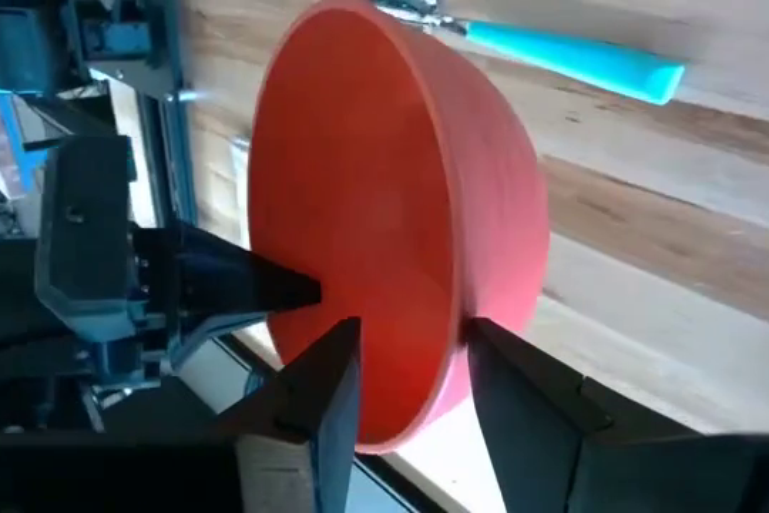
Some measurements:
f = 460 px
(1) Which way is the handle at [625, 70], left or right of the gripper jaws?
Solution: right
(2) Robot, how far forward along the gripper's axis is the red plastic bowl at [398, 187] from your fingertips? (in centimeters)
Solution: 11 cm
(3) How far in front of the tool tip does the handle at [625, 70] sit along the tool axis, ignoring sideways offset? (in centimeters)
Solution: 13 cm
